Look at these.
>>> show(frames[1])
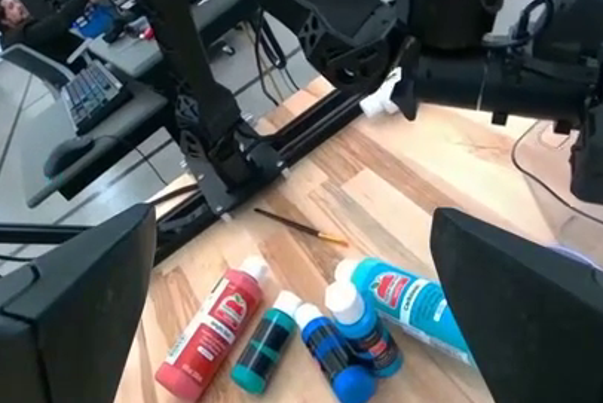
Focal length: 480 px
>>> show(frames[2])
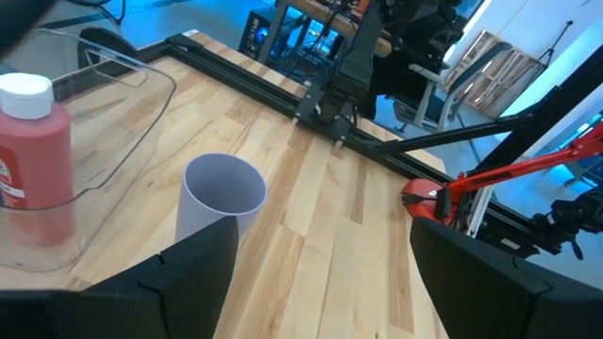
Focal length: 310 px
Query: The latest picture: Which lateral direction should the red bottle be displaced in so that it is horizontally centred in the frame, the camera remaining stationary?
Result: right
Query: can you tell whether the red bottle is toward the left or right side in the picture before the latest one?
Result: left
